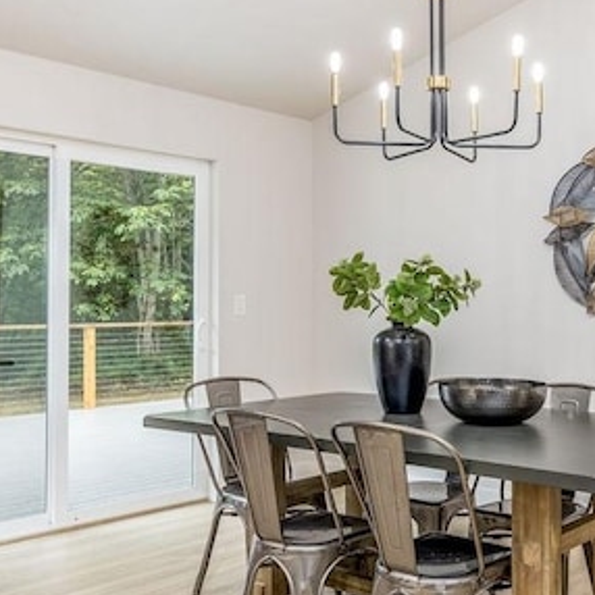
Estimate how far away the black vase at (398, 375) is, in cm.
301.8
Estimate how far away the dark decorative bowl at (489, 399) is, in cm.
277.3
